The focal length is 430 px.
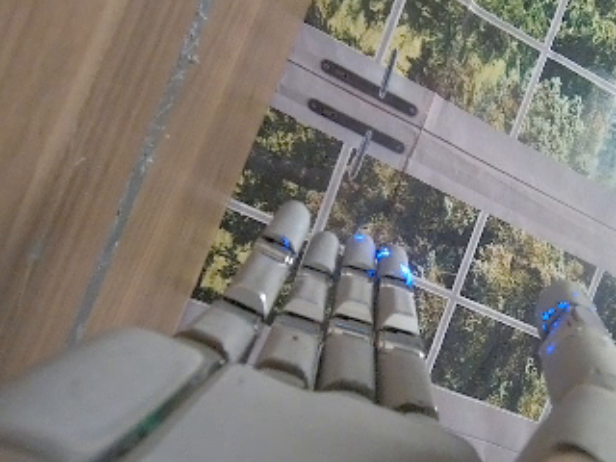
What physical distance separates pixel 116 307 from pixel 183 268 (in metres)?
0.130

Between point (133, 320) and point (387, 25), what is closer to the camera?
point (133, 320)

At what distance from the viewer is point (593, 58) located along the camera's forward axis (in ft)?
1.776

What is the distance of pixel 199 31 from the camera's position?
299mm

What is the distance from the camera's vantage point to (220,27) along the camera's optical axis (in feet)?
1.079

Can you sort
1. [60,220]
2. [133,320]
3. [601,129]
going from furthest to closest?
[601,129] > [133,320] > [60,220]

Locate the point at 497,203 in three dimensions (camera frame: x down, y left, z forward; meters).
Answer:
(-0.037, -0.255, 0.547)

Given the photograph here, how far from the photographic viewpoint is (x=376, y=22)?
0.556 metres

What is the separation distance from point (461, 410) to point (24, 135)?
1.755ft

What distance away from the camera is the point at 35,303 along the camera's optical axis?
244mm

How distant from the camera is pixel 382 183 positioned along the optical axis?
1.810ft

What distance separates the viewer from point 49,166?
0.215 meters

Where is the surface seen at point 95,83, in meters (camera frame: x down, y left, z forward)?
(-0.056, 0.086, 0.224)

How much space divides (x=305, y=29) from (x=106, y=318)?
0.379 meters

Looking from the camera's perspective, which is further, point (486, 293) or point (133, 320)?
point (486, 293)

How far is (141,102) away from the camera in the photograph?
0.877ft

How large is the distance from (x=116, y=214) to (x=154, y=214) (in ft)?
0.182

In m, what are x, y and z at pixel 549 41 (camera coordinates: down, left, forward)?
(-0.235, -0.321, 0.546)

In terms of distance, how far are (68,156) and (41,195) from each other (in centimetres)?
1.9

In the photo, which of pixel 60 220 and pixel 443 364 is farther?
pixel 443 364

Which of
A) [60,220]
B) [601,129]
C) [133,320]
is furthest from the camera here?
[601,129]

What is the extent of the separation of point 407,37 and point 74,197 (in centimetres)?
44.3

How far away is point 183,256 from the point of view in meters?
0.454
